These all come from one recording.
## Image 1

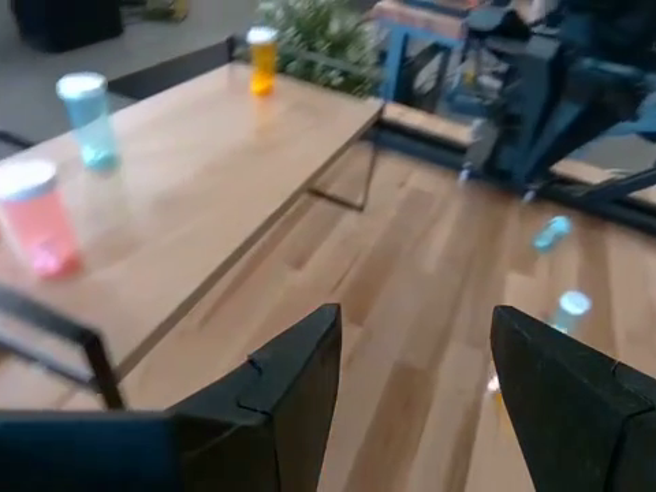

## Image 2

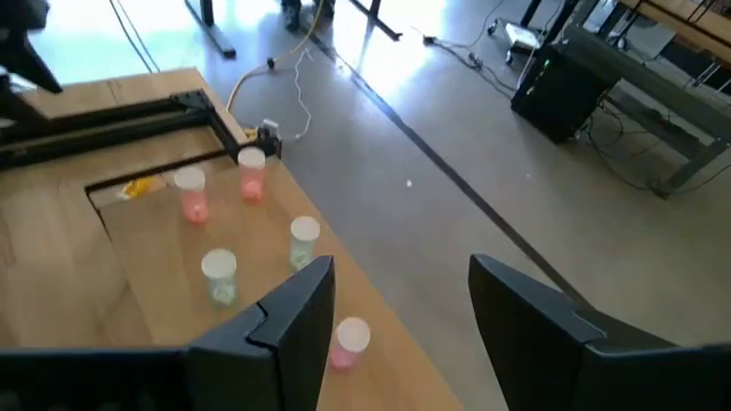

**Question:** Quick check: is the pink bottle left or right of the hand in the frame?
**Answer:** left

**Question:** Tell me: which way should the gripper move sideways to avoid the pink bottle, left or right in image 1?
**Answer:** right

